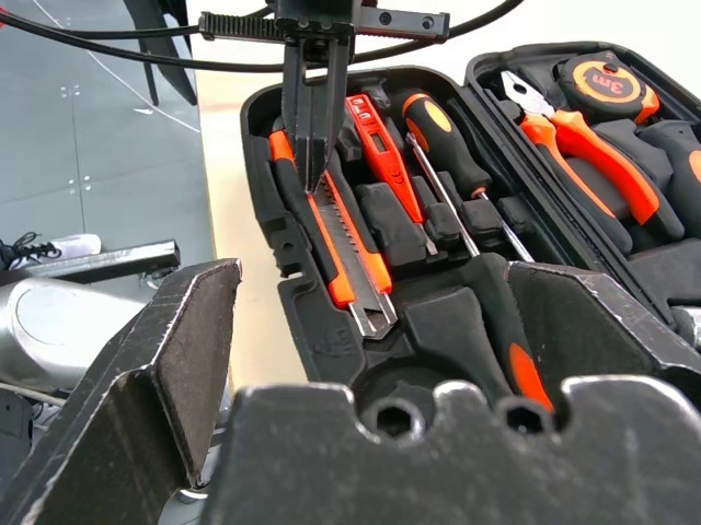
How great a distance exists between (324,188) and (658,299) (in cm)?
16.6

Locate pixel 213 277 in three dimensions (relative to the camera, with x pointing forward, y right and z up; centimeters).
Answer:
(8.5, -2.6, -0.4)

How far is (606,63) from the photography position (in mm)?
292

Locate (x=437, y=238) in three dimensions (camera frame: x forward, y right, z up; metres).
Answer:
(0.213, 0.044, 0.009)

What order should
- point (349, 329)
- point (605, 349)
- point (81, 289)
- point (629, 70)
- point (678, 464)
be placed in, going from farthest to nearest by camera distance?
point (81, 289) > point (629, 70) > point (349, 329) > point (605, 349) > point (678, 464)

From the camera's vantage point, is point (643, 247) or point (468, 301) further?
point (643, 247)

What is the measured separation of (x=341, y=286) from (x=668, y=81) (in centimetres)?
26.7

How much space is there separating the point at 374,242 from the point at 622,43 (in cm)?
32.1

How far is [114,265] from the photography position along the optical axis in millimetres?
908

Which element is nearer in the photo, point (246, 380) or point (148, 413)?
point (148, 413)

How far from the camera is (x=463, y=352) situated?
0.18 meters

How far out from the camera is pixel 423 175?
0.25 metres

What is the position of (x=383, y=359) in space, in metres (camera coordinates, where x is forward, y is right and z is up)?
(0.179, 0.015, -0.042)

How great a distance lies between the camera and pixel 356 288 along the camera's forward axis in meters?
0.20

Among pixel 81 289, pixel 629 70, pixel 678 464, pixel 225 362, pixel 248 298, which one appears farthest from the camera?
pixel 81 289

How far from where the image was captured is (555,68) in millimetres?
299

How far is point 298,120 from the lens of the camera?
203mm

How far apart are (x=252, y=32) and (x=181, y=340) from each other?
175mm

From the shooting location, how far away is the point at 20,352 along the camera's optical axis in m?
0.30

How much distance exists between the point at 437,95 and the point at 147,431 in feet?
0.89

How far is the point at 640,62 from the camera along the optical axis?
11.81 inches

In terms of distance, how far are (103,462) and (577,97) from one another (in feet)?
1.02

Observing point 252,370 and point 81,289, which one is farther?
point 81,289
